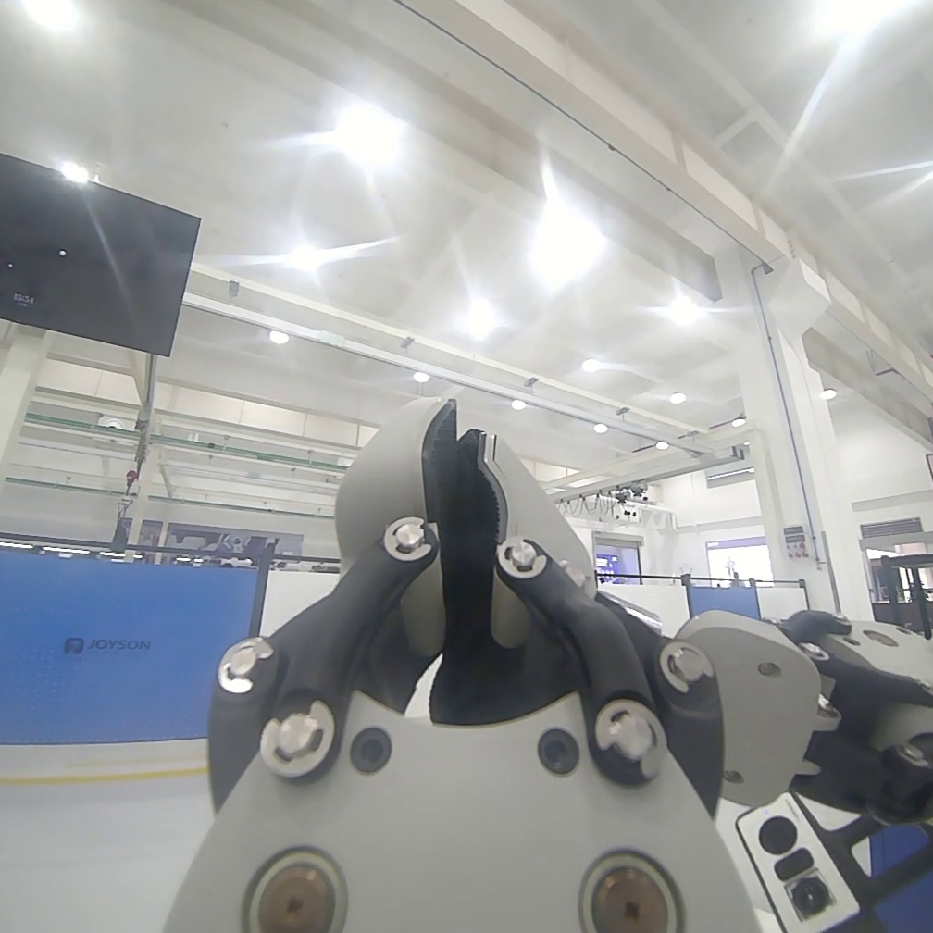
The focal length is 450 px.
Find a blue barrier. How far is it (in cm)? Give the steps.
Location: (73, 649)
Endpoints: (90, 743), (105, 561)
Span in the image = √((105 − 90)² + (743 − 561)²) = 183 px
Actual span ≈ 94.6 cm
Distance = focal length × actual span / span in the image = 450 × 94.6 / 183 = 232.6 cm
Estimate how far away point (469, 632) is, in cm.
10.4
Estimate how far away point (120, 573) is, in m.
2.388
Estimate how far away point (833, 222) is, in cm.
527.3
